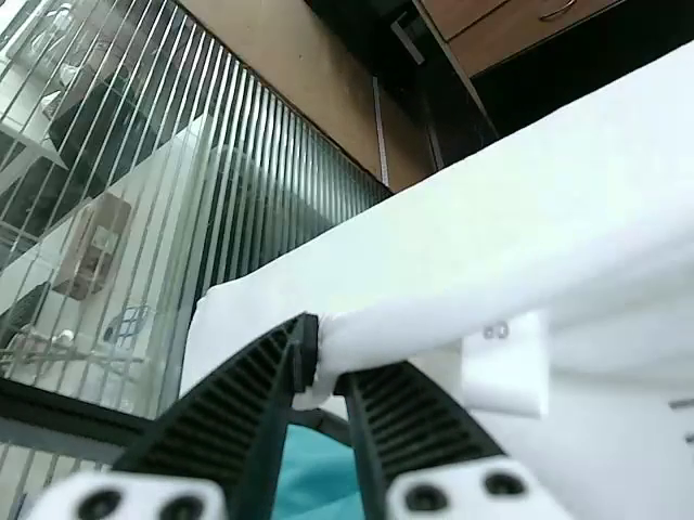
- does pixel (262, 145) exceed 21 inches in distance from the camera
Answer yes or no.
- yes
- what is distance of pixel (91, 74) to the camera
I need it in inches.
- about 33.3 inches
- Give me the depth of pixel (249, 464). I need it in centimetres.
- about 8.4 centimetres
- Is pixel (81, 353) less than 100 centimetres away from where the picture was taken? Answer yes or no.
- yes
